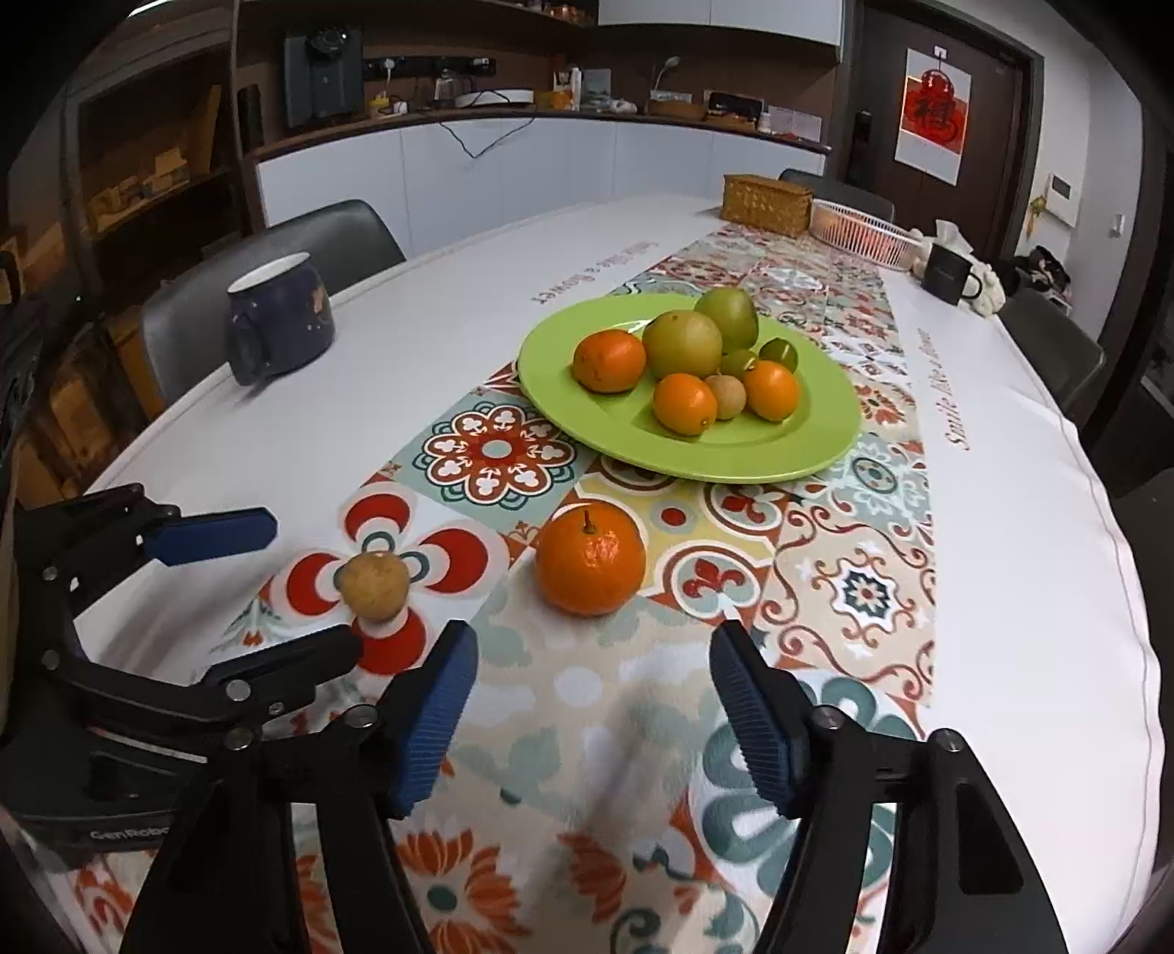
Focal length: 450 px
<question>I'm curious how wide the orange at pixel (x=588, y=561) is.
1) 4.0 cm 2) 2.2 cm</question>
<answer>1) 4.0 cm</answer>
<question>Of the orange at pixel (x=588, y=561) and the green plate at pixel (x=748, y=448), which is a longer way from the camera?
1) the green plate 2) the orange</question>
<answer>1) the green plate</answer>
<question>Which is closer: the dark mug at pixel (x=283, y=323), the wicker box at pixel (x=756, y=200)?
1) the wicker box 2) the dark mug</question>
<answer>2) the dark mug</answer>
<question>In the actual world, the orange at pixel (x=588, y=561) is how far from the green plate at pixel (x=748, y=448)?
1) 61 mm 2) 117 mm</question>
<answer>2) 117 mm</answer>
